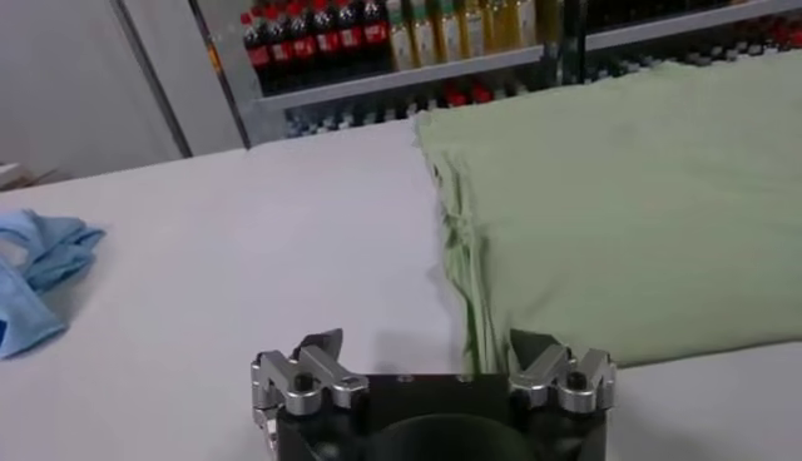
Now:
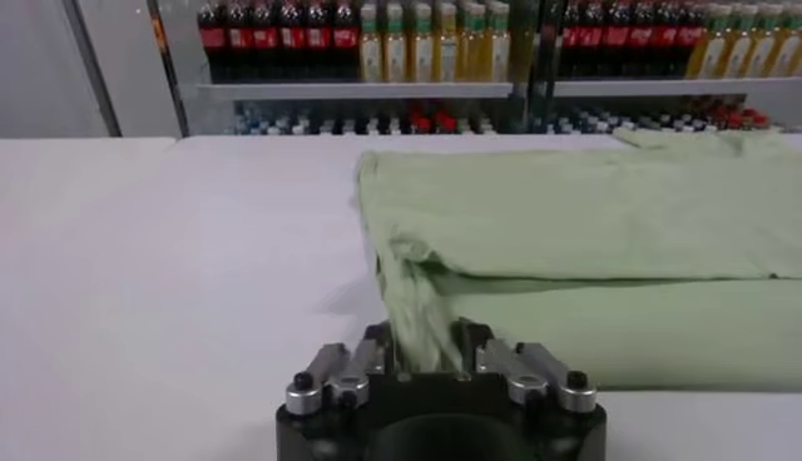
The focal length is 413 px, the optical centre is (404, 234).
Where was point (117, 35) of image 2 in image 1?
[178, 69]
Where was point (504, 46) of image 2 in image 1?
[529, 11]
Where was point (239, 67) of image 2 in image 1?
[285, 78]
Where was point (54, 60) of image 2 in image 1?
[133, 101]
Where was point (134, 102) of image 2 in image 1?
[200, 125]
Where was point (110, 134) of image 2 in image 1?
[185, 157]
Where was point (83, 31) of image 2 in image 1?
[151, 71]
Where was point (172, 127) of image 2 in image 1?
[235, 141]
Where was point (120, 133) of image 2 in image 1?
[192, 154]
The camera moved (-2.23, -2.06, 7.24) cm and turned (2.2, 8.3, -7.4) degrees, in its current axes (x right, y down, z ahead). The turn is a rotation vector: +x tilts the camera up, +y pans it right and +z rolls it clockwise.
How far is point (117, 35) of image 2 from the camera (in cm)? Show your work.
Same point in image 1: (178, 69)
Lens distortion: small
Without the rotation = (178, 69) rotated by (-2.2, -8.3, 7.4) degrees = (123, 39)
Shift in x = 123 - 117 = 6 px, too small to triangulate
Depth by eye ≈ 159.9 cm
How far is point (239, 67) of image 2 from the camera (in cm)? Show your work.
Same point in image 1: (285, 78)
Lens distortion: small
Without the rotation = (285, 78) rotated by (-2.2, -8.3, 7.4) degrees = (241, 70)
Shift in y = 70 - 67 = 3 px, too small to triangulate
Depth by eye ≈ 110.8 cm
